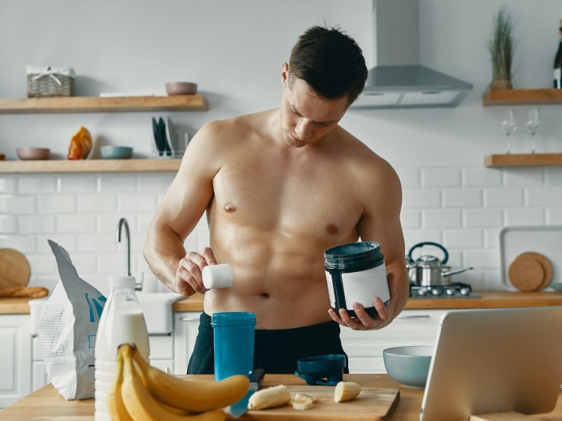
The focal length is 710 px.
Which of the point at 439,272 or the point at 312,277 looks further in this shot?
the point at 439,272

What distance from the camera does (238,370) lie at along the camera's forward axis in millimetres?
1352

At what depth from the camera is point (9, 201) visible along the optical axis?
3999mm

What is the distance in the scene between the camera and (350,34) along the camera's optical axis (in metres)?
3.91

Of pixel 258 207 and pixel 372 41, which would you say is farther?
pixel 372 41

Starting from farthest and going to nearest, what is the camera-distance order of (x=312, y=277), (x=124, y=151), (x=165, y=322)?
(x=124, y=151) > (x=165, y=322) > (x=312, y=277)

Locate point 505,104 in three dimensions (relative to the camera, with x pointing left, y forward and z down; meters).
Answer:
(-1.24, 3.88, -0.59)

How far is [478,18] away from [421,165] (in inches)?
34.7

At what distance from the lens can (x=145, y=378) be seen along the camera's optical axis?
1.10 meters

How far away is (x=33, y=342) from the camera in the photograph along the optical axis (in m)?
3.38

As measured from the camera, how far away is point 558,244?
386 centimetres

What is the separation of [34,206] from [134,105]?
84cm

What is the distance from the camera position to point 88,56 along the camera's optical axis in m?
4.02

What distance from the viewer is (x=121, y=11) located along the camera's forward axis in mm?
4032

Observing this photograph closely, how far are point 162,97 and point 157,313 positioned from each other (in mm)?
1216

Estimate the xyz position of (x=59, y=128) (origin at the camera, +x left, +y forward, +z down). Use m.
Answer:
(1.25, 4.01, -0.46)

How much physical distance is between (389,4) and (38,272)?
2434mm

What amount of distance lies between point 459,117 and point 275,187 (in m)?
2.16

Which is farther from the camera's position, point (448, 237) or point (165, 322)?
point (448, 237)

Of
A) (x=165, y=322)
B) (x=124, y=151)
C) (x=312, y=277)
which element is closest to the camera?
(x=312, y=277)

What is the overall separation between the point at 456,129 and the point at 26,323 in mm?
2459

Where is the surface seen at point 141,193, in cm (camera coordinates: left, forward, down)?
(78, 396, -10)

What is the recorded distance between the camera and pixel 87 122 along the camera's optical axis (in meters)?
4.00
